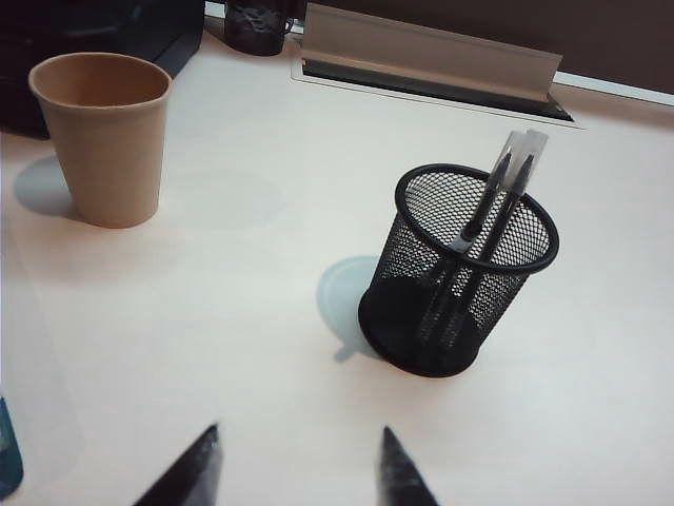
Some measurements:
1. How much distance separates the camera from the plain beige cup, in cm?
27.3 centimetres from the camera.
2. What is the length of the plain beige cup at its widest or tallest, whichever is longer, in cm?
I'd put the plain beige cup at 10.9 centimetres.
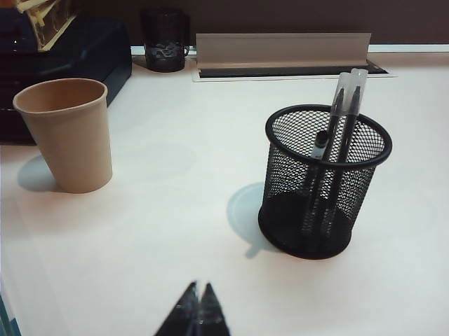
3. How much distance separates the camera from the beige cup, in cm?
27.1 centimetres from the camera.
4. What is the length of the beige cup at its widest or tallest, whichever is longer, in cm?
I'd put the beige cup at 10.8 centimetres.
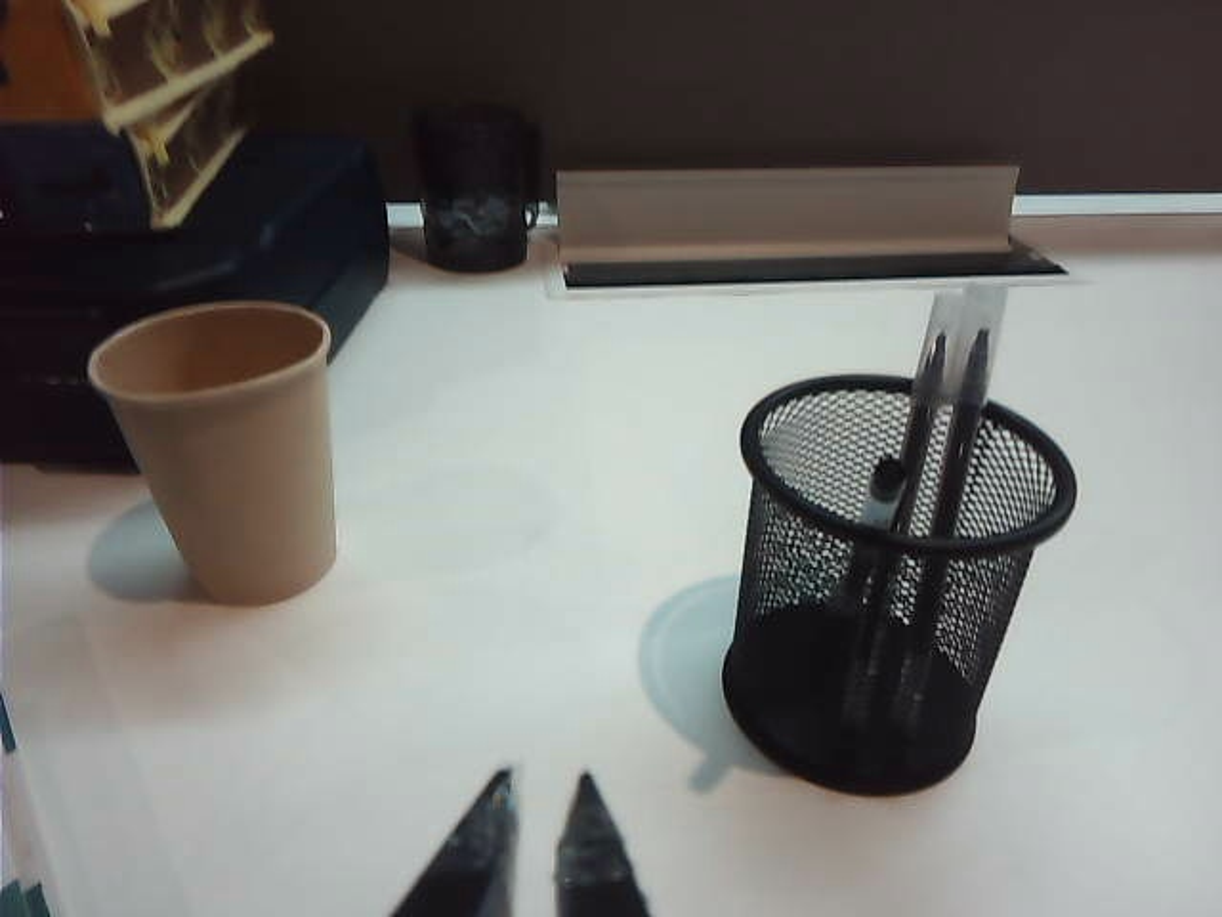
5. How much distance separates the camera from the pen container, in cm?
22.0 centimetres from the camera.
